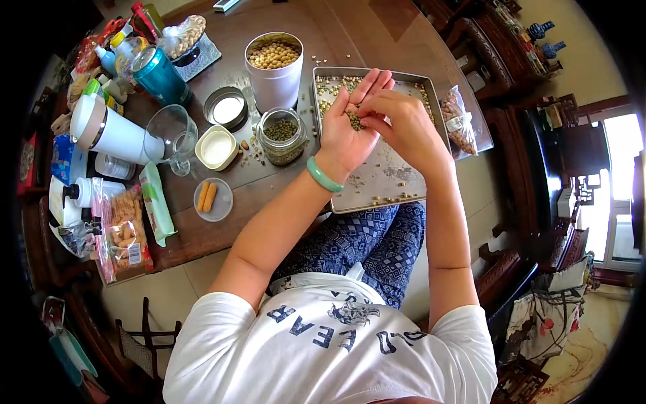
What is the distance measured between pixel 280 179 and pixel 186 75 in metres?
0.33

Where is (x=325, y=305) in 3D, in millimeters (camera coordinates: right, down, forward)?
(-11, 151, 272)

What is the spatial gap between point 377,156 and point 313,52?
278 millimetres

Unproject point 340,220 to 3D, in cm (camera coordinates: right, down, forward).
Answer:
(2.0, 4.7, 51.6)

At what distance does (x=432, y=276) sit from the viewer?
1.107ft

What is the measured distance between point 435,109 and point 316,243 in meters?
0.44

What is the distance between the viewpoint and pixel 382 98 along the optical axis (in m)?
0.23

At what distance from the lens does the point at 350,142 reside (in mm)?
281

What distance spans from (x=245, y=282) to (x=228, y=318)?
86 mm

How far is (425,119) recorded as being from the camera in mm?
218

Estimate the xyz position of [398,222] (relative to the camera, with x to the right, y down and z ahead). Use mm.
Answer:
(183, 57, 551)

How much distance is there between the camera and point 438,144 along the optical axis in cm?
22.7

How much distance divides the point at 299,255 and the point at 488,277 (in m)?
1.05

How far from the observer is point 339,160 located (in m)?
0.28

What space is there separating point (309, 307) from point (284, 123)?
0.952ft

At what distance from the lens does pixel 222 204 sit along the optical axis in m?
0.33

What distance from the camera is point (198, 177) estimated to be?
34.6 centimetres

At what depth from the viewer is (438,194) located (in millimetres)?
258
